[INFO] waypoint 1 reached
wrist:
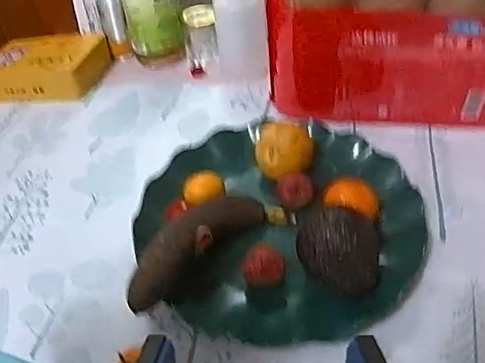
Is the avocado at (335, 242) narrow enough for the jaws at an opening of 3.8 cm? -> nope
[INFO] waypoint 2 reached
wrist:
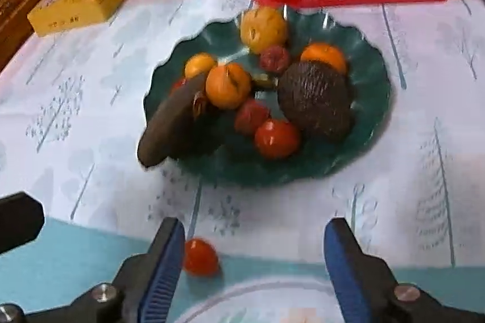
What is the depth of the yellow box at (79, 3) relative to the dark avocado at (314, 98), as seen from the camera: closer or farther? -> farther
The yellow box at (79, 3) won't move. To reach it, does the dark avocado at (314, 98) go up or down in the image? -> up
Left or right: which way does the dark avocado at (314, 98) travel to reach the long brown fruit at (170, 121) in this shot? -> left
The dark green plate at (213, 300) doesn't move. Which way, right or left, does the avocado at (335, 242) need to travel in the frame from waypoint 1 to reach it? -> left
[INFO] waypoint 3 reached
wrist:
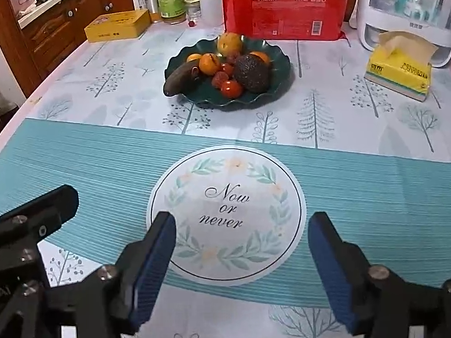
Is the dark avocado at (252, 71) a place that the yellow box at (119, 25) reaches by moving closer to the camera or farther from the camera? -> closer
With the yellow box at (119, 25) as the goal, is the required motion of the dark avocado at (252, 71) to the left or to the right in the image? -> left
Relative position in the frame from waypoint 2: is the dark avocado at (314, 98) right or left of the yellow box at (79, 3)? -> right
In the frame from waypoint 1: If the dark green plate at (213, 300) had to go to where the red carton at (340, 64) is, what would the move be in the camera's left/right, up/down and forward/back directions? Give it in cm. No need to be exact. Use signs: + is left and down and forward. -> -11, -21, 7
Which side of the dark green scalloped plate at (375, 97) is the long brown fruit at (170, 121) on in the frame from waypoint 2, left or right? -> left
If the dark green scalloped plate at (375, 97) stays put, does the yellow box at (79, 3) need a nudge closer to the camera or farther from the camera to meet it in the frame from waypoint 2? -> closer
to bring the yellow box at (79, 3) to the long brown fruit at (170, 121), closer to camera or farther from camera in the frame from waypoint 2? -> closer
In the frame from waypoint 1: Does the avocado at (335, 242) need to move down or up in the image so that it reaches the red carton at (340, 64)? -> up
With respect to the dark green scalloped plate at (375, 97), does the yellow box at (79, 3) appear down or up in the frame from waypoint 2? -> up
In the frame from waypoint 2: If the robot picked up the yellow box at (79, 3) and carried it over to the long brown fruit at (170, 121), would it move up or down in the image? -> down
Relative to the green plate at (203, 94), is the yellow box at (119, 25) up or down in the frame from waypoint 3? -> up
